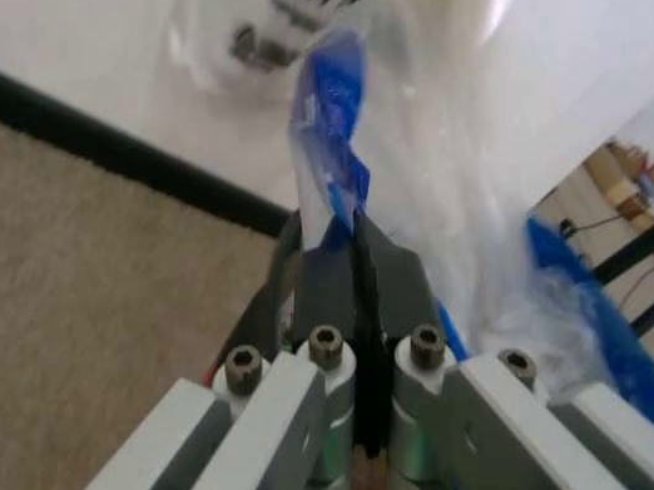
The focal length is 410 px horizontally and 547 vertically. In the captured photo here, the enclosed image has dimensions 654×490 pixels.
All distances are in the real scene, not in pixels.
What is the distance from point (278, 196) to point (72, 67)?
28.1 cm

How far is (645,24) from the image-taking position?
1.764 ft

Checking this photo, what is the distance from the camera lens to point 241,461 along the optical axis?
0.199 feet

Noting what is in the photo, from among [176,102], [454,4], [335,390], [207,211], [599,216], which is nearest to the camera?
[335,390]

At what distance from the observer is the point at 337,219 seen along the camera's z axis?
5.18 inches

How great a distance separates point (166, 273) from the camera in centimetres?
49.4

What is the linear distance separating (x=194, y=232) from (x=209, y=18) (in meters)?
0.24

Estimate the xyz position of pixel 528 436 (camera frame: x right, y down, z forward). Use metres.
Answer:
(0.030, 0.022, 0.062)

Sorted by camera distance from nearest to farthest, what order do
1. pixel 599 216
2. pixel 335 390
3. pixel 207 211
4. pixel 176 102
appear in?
pixel 335 390 < pixel 176 102 < pixel 207 211 < pixel 599 216

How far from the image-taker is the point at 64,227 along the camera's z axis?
1.426ft

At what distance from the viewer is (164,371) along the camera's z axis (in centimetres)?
44.4

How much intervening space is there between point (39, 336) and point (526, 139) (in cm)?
65.8

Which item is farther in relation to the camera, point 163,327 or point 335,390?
point 163,327

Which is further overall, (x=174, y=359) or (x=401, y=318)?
(x=174, y=359)

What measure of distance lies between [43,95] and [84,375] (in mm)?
234

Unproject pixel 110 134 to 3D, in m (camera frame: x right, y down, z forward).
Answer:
(-0.257, -0.098, 0.474)

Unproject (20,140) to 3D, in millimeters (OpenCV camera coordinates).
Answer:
(-343, -87, 442)

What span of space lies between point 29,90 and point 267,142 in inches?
10.51

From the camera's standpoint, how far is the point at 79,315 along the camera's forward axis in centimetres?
40.9

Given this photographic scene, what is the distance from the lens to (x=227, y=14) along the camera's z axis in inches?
14.70

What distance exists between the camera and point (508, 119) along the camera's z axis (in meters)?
0.59

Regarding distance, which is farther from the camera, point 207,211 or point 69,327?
point 207,211

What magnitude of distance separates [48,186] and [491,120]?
0.58 metres
